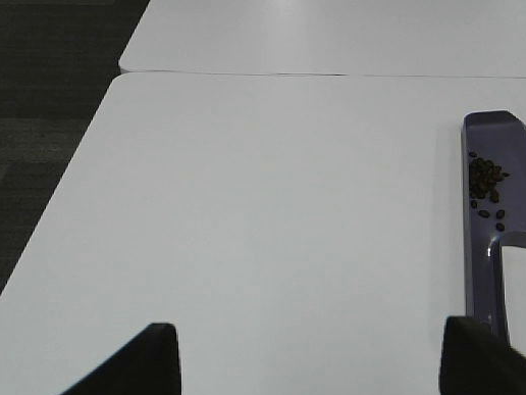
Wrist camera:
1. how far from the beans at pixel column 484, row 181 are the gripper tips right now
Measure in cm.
44.7 centimeters
